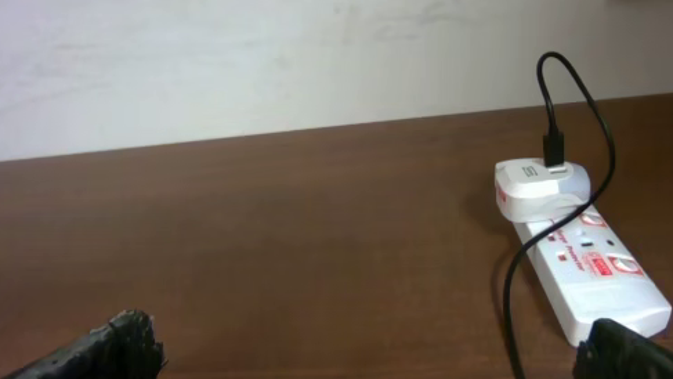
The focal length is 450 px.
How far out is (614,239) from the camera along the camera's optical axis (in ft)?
1.034

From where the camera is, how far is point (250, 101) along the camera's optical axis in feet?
2.010

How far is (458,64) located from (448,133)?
0.095 metres

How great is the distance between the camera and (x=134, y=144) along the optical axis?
65.4cm

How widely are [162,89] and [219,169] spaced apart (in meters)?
0.146

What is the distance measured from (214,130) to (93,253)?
247mm

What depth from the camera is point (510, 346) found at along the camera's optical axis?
0.926ft

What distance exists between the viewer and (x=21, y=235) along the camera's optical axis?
19.42 inches

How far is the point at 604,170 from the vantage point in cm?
43.9

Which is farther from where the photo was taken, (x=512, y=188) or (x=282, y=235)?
(x=282, y=235)

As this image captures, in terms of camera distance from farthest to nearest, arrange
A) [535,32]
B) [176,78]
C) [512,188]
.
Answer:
[176,78] → [535,32] → [512,188]

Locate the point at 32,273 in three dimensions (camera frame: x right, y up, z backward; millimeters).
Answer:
(-276, -76, -434)

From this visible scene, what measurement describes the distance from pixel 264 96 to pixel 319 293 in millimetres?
340

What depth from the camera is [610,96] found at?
1.913 feet

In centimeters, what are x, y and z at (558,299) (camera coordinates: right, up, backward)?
(14.7, -7.3, -28.7)

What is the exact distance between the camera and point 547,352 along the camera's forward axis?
0.275m

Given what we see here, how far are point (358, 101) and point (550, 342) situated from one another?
1.329ft

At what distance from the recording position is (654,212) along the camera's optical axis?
37.2cm

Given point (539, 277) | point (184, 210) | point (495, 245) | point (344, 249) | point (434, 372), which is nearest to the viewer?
point (434, 372)

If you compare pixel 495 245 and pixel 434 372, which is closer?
pixel 434 372

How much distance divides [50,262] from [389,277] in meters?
0.322

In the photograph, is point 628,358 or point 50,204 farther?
point 50,204

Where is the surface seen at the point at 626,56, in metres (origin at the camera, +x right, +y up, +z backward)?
(0.384, 0.176, -0.554)
